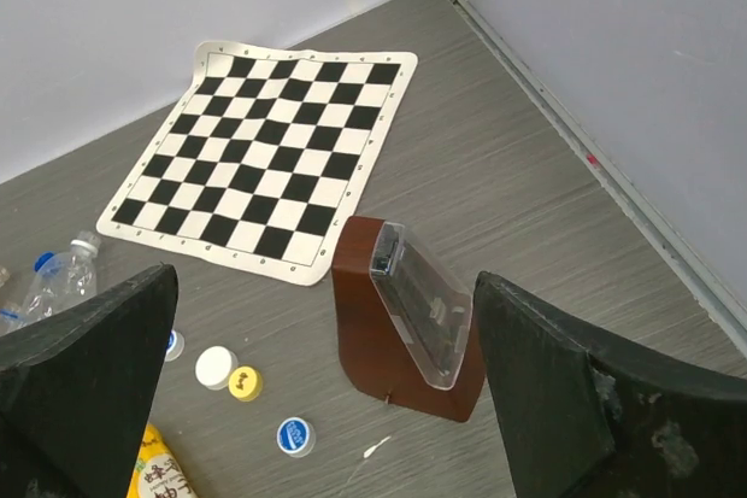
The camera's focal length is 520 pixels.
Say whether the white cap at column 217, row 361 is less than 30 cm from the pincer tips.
no
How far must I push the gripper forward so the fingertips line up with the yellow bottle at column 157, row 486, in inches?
approximately 0.7 in
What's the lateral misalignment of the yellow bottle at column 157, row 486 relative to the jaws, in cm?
13.5 cm left
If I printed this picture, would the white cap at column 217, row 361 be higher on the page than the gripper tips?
no
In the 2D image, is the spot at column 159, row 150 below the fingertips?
no
